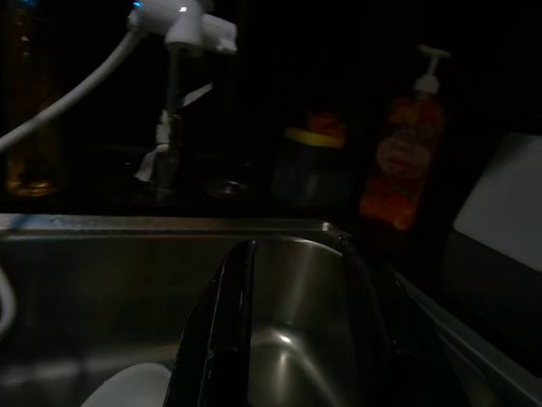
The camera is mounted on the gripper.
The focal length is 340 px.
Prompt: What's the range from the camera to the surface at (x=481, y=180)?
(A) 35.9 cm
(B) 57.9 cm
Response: B

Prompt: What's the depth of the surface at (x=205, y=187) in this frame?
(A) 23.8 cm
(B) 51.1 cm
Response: B

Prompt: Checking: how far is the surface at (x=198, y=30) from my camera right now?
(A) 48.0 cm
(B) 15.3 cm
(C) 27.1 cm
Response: C

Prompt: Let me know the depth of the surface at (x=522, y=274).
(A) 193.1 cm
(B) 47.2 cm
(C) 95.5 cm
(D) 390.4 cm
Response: B

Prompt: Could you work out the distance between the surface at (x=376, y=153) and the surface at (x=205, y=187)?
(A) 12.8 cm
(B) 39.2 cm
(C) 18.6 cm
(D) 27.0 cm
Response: D

